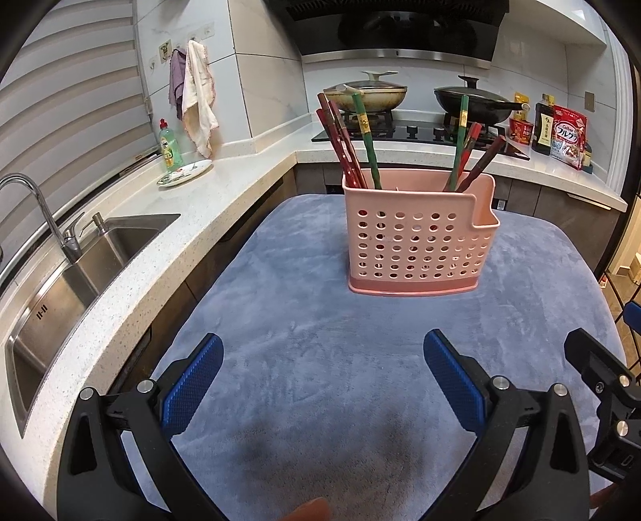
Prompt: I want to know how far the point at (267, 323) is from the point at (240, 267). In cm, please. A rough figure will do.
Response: That's roughly 13 cm.

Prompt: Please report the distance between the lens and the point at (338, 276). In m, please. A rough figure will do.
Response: Somewhere near 0.34 m.

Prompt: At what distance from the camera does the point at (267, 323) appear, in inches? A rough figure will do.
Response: Depth: 11 in.

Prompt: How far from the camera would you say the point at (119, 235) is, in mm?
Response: The camera is 526 mm from the point at (119, 235).

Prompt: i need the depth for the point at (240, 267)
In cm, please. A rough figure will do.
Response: It's about 38 cm away.

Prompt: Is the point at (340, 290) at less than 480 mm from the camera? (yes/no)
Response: Yes

